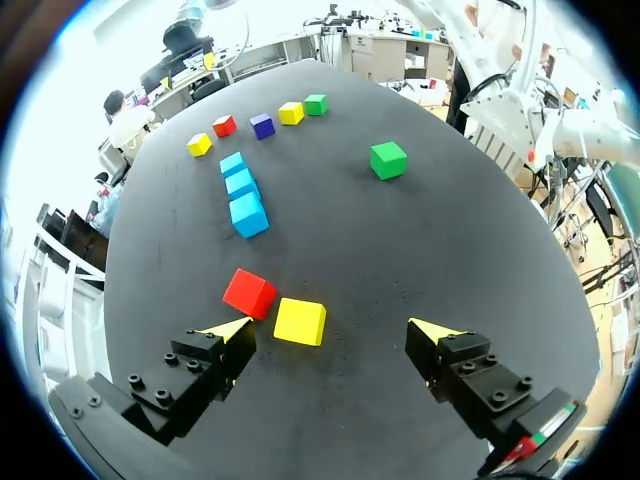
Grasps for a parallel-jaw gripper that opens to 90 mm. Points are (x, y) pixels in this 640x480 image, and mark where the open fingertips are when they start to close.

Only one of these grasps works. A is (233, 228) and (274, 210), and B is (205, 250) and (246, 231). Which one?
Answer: A

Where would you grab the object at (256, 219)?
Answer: [[231, 230], [274, 208]]

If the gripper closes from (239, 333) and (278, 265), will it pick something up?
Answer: Yes

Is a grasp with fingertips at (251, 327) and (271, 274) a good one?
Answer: Yes

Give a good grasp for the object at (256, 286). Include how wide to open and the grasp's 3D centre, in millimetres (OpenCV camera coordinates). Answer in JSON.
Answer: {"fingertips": [[238, 328], [272, 266]], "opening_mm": 66, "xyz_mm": [-66, 47, 175]}

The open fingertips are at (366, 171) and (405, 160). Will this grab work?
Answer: Yes

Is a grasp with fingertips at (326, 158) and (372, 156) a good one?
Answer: No

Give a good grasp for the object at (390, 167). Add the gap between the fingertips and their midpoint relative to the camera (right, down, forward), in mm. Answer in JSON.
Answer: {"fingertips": [[364, 165], [410, 167]], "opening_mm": 57, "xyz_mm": [69, -93, 232]}

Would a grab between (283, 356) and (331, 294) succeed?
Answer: Yes

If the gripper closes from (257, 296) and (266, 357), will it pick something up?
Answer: No

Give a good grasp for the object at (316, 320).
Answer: [[273, 318], [337, 329]]

